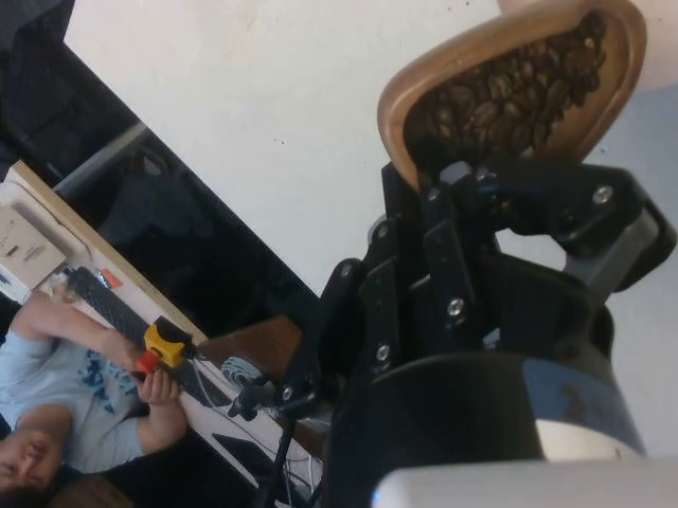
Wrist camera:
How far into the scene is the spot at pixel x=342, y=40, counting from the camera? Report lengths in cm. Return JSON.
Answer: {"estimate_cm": 47.5}
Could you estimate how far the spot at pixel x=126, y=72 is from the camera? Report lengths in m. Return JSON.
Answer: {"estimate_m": 0.664}
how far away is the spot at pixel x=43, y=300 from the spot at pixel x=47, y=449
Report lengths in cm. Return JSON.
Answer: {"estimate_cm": 37.3}
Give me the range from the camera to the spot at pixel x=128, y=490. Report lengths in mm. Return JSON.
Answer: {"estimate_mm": 2991}
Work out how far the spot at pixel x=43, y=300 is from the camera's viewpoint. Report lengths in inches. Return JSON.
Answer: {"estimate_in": 61.4}
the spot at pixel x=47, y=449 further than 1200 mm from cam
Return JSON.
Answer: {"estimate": true}
